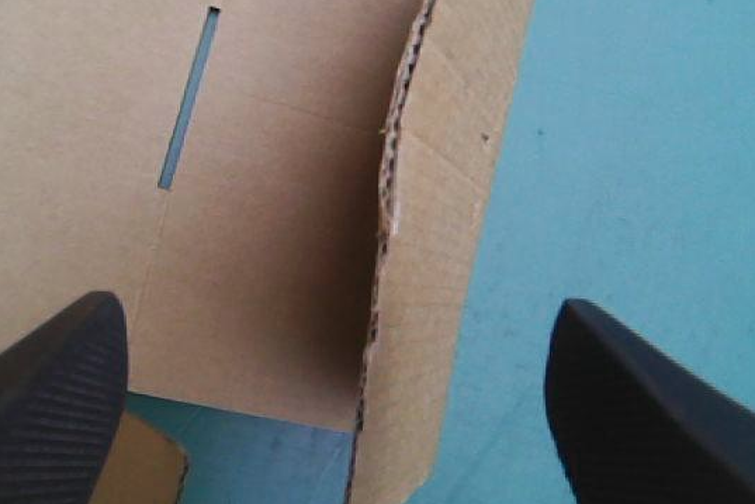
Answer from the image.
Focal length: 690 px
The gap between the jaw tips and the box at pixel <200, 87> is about 0.123 m.
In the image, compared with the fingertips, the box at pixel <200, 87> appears higher.
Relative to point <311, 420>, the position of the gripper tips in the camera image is higher.
